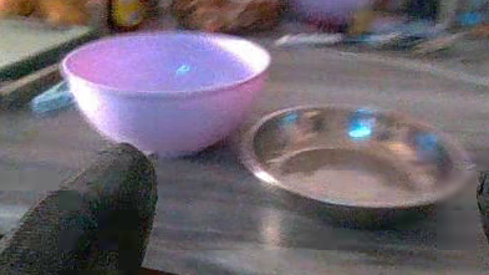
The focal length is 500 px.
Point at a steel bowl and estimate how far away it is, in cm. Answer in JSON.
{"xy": [367, 168], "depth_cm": 32.9}
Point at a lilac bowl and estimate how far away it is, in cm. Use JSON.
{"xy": [195, 75], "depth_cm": 40.8}
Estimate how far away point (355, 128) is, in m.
0.363
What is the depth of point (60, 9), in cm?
62.1
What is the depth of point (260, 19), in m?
0.651
